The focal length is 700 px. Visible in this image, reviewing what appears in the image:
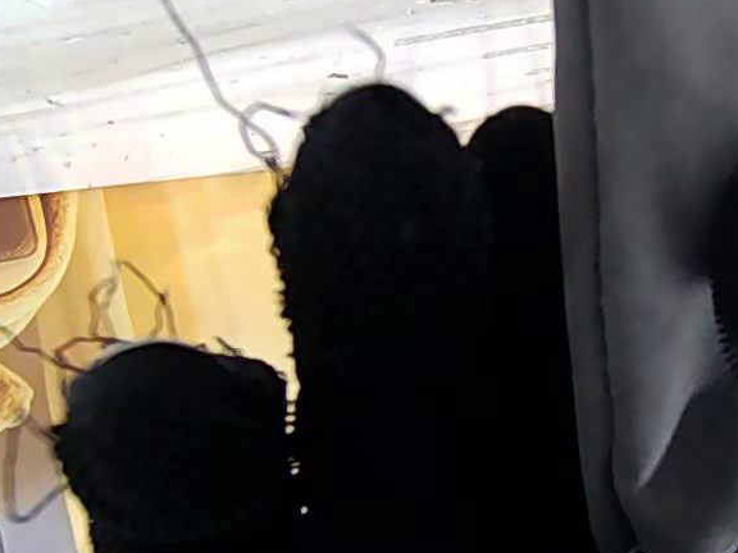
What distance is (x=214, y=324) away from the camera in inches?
21.02

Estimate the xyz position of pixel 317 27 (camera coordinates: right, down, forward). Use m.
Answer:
(-0.018, -0.102, 0.314)

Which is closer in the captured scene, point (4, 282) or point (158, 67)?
point (158, 67)

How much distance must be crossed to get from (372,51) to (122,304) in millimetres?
268

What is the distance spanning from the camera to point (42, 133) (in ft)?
1.331

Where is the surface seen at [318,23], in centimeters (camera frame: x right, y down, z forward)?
(-1.8, -10.3, 31.0)

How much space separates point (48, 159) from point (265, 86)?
0.491 feet

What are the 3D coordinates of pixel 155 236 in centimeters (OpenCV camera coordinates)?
(-14.3, -2.6, 54.4)

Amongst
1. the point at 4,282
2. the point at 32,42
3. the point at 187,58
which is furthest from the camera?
the point at 4,282

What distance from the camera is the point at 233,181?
0.572 m

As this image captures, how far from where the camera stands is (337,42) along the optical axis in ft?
1.104

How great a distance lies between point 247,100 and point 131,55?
3.37 inches

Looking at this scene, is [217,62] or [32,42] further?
[217,62]

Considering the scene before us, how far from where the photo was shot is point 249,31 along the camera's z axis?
0.311 m

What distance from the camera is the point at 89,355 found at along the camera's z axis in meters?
0.507

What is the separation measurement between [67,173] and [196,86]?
0.158 m

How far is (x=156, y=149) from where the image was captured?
46.6cm

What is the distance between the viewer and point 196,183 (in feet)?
1.848

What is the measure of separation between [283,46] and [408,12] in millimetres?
58

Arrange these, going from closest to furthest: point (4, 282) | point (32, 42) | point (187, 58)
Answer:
point (32, 42)
point (187, 58)
point (4, 282)

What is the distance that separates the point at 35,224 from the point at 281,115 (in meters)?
0.198

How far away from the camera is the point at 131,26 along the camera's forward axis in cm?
29.2

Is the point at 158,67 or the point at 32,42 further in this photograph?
the point at 158,67
